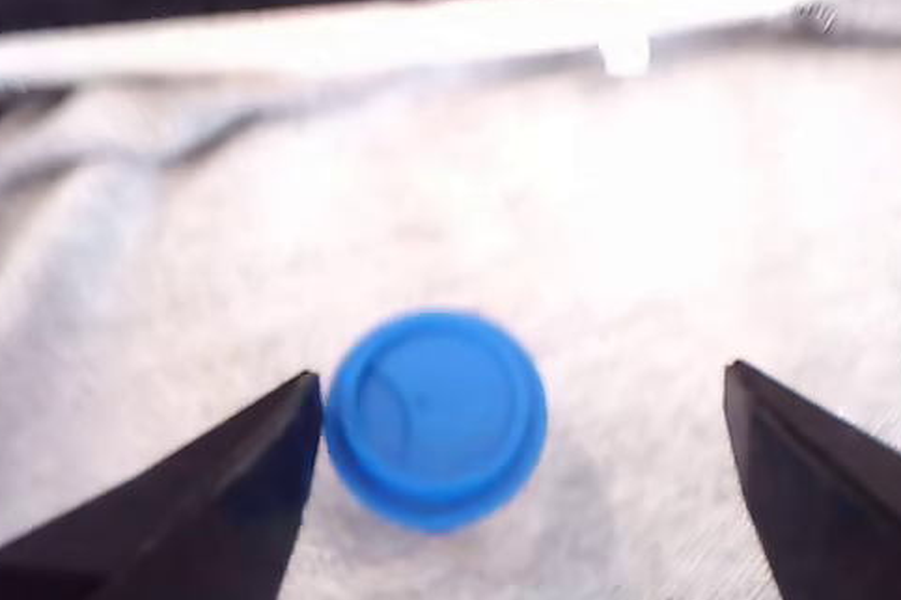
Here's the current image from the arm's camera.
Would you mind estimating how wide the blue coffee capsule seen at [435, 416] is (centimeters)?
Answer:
Something like 3.7 centimeters.
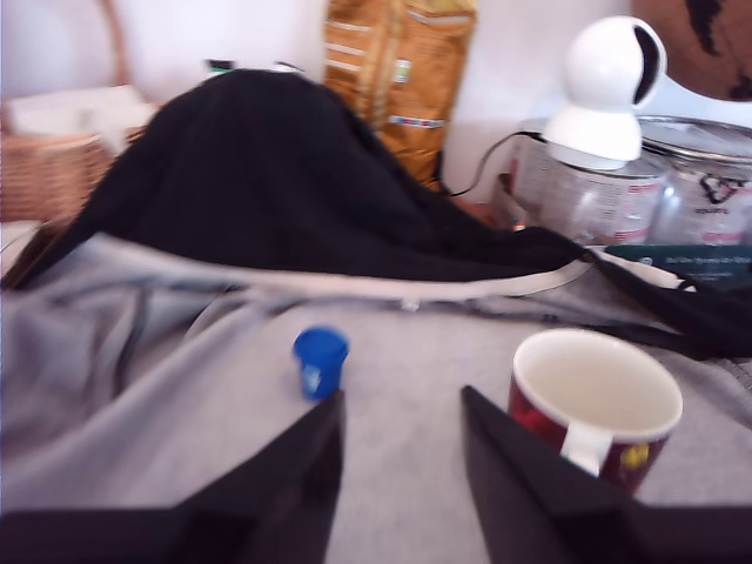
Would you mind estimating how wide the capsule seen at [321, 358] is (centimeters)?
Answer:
Something like 3.0 centimeters.
